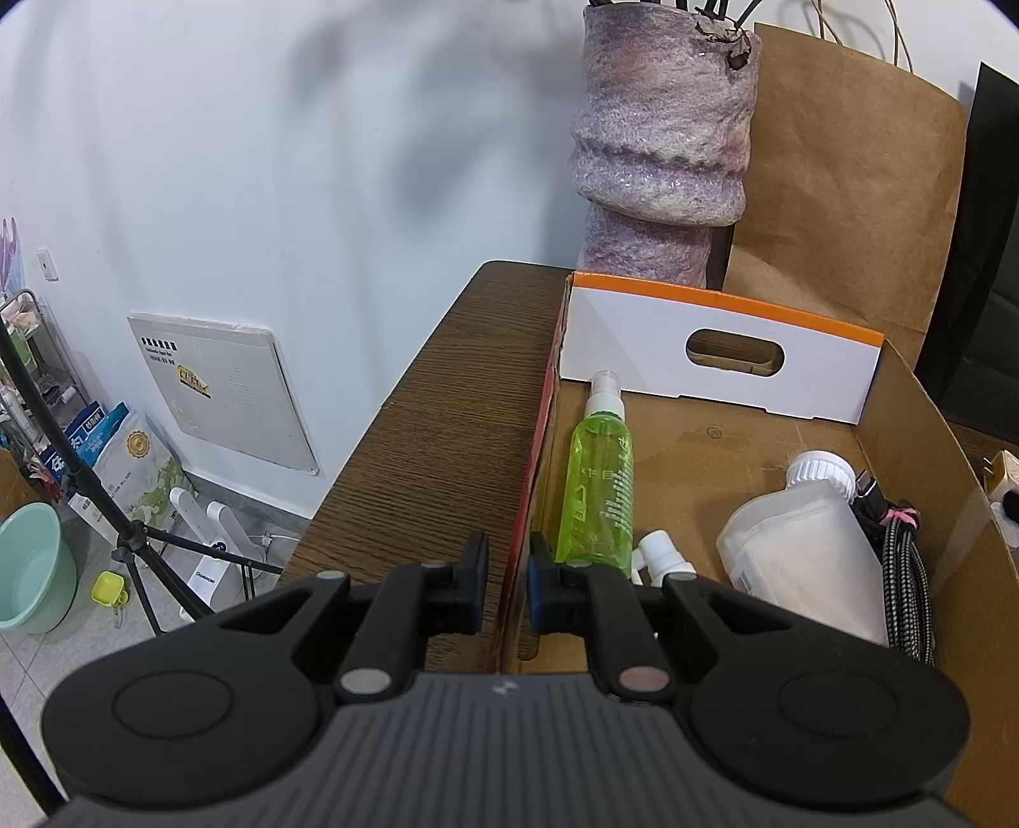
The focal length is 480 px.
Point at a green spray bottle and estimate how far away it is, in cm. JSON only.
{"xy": [596, 527], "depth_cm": 19.1}
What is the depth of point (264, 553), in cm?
104.2
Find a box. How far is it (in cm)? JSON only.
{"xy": [702, 455], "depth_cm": 26.0}
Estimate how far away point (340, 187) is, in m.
0.460
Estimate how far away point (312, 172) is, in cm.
45.2
